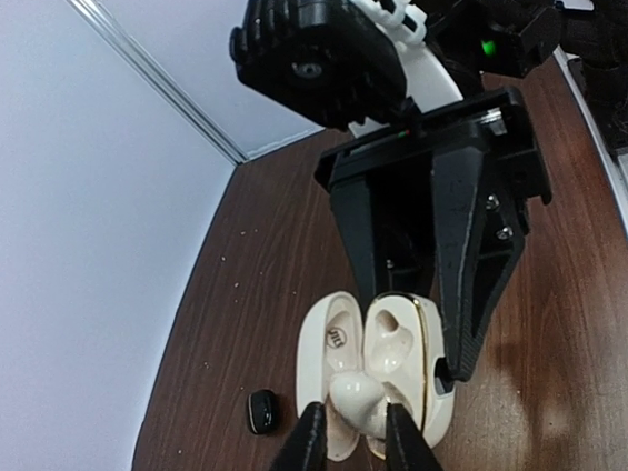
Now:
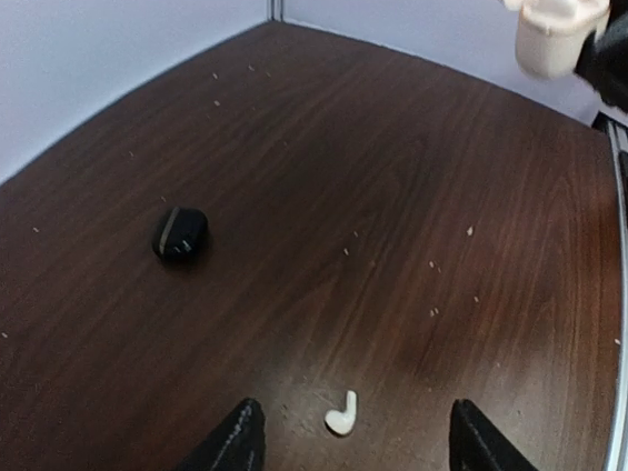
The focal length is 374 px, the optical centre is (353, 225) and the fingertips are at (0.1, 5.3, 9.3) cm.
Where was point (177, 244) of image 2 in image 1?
[263, 421]
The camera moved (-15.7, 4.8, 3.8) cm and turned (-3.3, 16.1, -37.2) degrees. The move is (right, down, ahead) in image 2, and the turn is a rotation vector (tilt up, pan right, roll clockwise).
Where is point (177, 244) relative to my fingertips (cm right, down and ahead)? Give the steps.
Match in image 1: (263, 421)
Lens distortion: too large to triangulate
Estimated depth ≈ 28.6 cm
Right of the camera ≈ -14.5 cm
Down from the camera ≈ 1.6 cm
From the fingertips = (right, down, depth) - fingertips = (-14.5, 1.6, 28.6) - (0.1, 5.3, 9.3) = (-14.6, -3.7, 19.3) cm
If I closed now, would that point be between the fingertips? no
